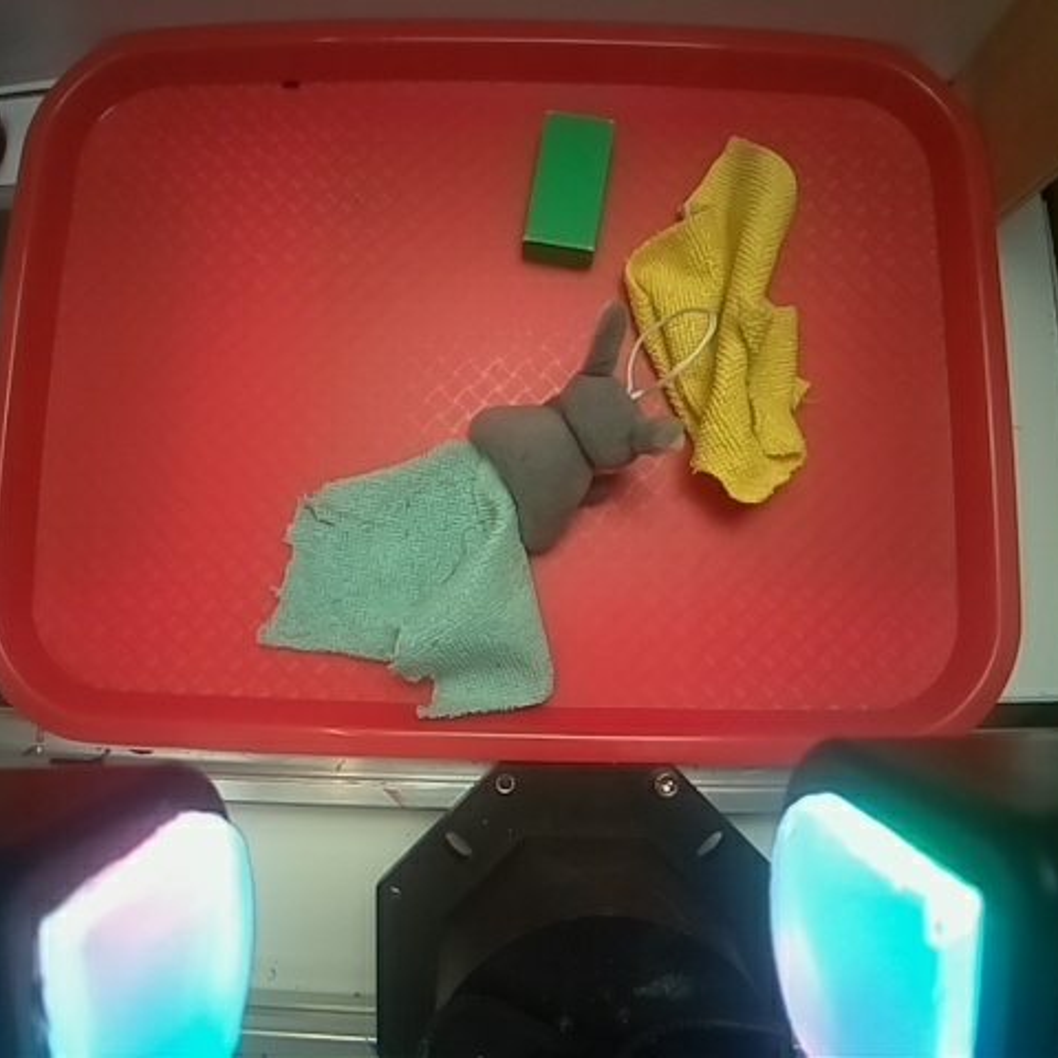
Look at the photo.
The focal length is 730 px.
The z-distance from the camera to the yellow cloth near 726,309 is 269 millimetres.
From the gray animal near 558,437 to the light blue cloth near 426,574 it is 74 millimetres.
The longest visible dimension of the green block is 63 millimetres.
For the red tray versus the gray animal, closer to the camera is the gray animal.
